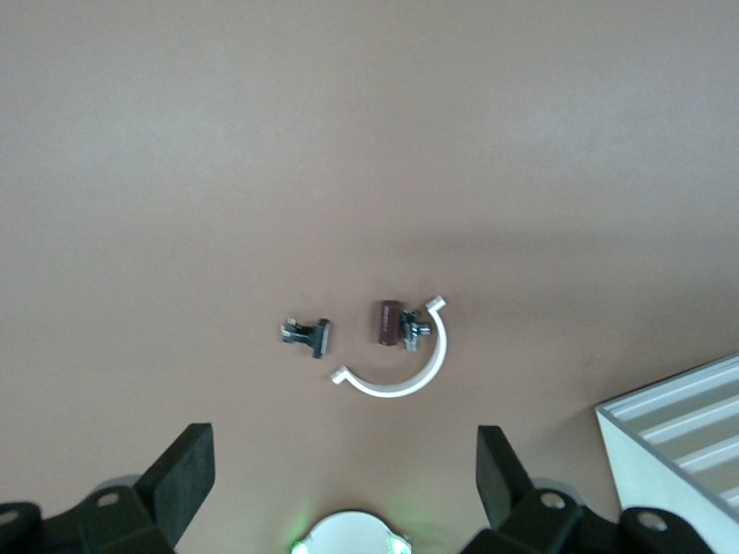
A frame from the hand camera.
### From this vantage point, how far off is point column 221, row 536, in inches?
27.6in

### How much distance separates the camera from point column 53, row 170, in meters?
0.564m

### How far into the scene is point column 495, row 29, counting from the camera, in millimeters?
579mm

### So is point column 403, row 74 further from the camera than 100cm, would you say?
no

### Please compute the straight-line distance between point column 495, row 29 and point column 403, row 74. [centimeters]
13.4cm

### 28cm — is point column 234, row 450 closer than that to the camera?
no

